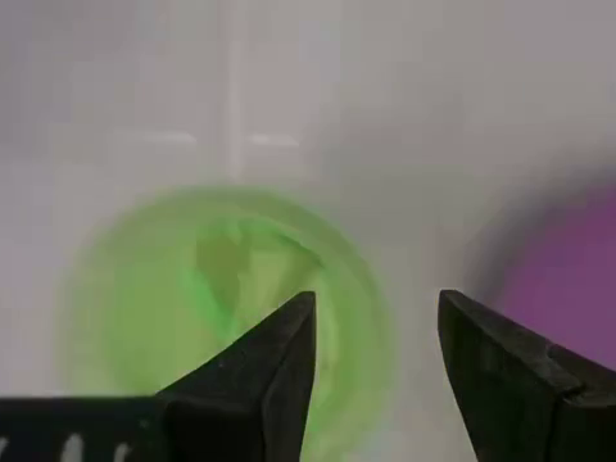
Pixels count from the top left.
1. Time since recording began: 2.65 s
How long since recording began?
It has been 2.65 s since recording began.
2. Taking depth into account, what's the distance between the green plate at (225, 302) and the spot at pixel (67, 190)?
About 8.2 cm
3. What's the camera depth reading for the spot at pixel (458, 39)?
About 16.8 cm
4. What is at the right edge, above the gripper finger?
It is a blurry, rounded purple object, possibly a plate or bowl.
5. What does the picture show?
A blurry view past two black gripper fingers shows a round green dish with something green in it and a rounded purple object on a pale tiled surface.
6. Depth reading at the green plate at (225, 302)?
About 18.9 cm
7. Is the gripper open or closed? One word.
Open
